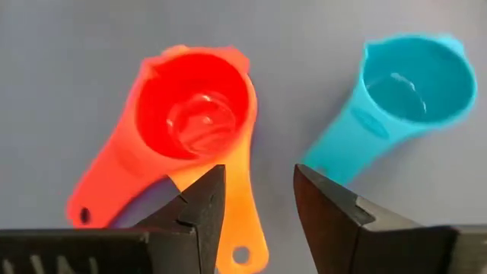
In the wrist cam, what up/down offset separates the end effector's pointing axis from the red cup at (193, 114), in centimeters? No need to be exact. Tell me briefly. 1 cm up relative to the gripper axis.
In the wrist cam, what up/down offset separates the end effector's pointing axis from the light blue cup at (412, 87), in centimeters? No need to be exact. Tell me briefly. 3 cm up relative to the gripper axis.
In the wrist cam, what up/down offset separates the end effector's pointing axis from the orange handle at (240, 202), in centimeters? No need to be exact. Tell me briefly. 2 cm down relative to the gripper axis.
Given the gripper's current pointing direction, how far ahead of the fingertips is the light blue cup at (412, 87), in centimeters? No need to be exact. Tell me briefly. Around 9 cm forward.
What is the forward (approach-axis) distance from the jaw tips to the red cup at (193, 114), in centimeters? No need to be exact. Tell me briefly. Still 8 cm.
